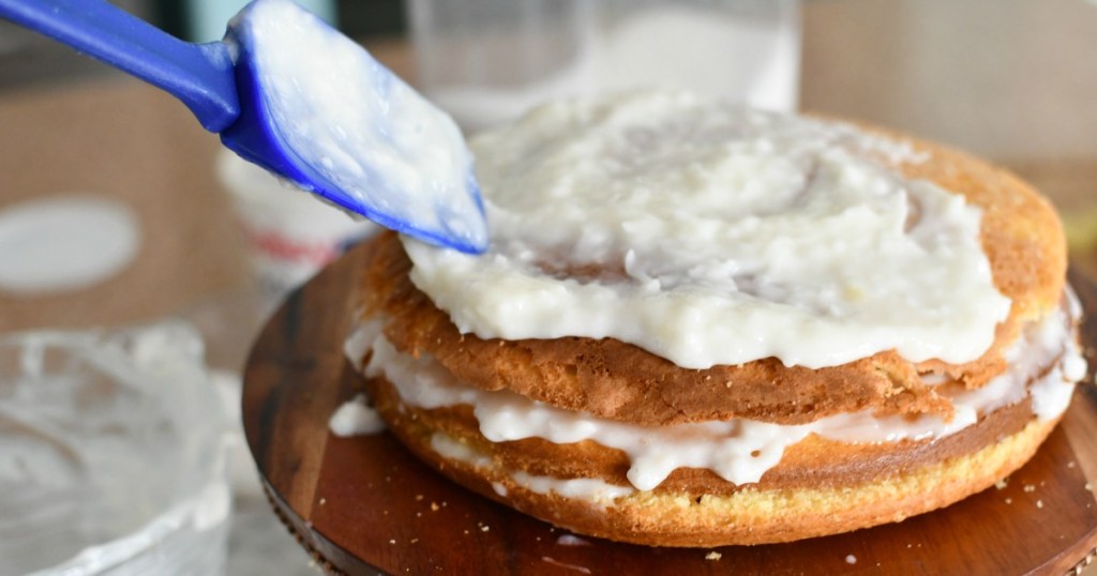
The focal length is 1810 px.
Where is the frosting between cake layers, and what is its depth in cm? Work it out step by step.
Position in the image: (737, 436)
Edges: (370, 375), (1071, 392)
Size in the image = √((1071 - 370)² + (392 - 375)²) = 701 px
Actual size ≈ 20.2 cm
Distance from the camera = focal length · actual size / size in the image = 1810 · 20.2 / 701 = 52.2 cm
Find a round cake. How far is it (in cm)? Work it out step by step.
Position in the image: (725, 322)
Edges: (352, 334), (1077, 322)
Size in the image = √((1077 - 352)² + (334 - 322)²) = 725 px
Actual size ≈ 21.1 cm
Distance from the camera = focal length · actual size / size in the image = 1810 · 21.1 / 725 = 52.7 cm
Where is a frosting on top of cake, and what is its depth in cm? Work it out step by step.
Position in the image: (716, 237)
Edges: (404, 241), (988, 263)
Size in the image = √((988 - 404)² + (263 - 241)²) = 584 px
Actual size ≈ 17.6 cm
Distance from the camera = focal length · actual size / size in the image = 1810 · 17.6 / 584 = 54.5 cm
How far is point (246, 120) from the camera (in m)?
0.500
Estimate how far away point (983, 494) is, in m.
0.539
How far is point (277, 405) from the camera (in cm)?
59.2
